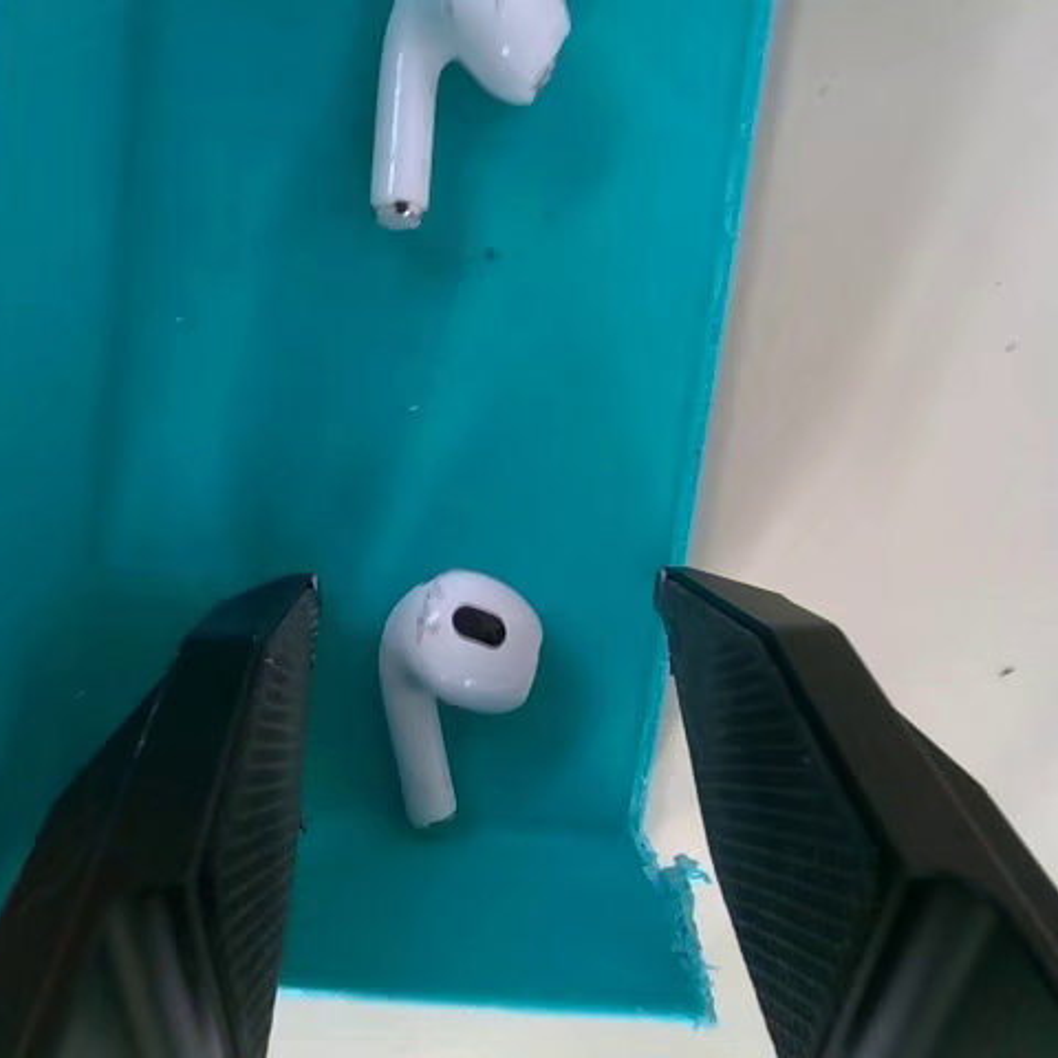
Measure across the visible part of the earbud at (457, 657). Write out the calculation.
Physical size ~ 2.6 cm
Edges: (395, 755), (504, 584)
Size in pixels = sqrt((504 - 395)**2 + (755 - 584)**2) = 203 px
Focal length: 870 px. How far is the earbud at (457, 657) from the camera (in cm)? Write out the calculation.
Depth = focal length * physical size / size in pixels = 870 * 2.6 / 203 = 11.1 cm
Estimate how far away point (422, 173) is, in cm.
10.3
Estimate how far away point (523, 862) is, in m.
0.113
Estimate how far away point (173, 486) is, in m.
0.115
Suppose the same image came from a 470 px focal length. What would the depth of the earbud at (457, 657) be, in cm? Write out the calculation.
Depth = focal length * physical size / size in pixels = 470 * 2.6 / 203 = 6.0 cm
